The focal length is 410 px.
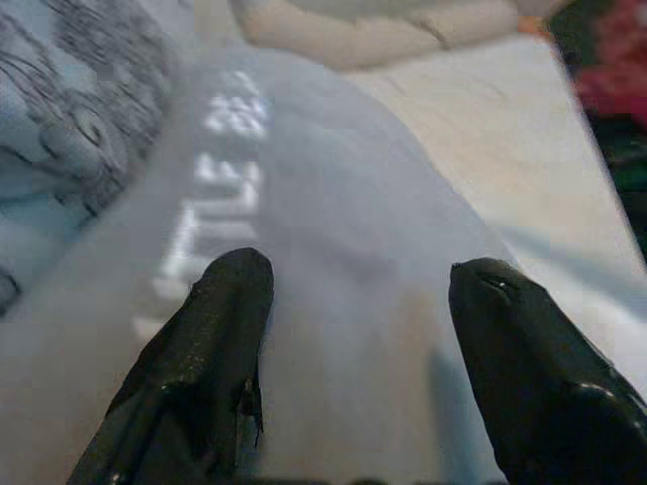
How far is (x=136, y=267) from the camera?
0.130 metres

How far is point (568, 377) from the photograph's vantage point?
6.1cm

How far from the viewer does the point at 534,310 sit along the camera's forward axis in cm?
7.2

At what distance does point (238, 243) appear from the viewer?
135 millimetres

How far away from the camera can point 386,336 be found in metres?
0.111

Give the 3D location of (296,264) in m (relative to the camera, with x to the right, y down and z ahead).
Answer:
(-0.010, 0.006, 0.128)

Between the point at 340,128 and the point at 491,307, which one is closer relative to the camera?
the point at 491,307

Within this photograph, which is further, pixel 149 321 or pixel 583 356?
pixel 149 321

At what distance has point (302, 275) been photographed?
12.3 cm

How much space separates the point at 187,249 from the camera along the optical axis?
13.5cm

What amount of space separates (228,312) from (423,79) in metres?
0.917

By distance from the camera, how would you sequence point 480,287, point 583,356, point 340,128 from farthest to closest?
point 340,128, point 480,287, point 583,356

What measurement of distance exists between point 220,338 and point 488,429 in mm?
52

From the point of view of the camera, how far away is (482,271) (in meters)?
0.088

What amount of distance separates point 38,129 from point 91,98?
5.1 centimetres

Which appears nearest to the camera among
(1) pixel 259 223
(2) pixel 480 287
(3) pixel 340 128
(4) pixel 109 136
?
(2) pixel 480 287

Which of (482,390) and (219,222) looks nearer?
(482,390)

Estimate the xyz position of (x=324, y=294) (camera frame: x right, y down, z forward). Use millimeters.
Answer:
(-1, 15, 118)

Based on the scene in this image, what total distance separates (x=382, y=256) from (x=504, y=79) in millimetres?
846

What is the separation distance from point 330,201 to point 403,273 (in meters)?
0.044

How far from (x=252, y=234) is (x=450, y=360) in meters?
0.073

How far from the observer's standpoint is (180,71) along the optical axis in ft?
1.011

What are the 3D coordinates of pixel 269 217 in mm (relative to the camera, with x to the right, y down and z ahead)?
(-21, -9, 145)
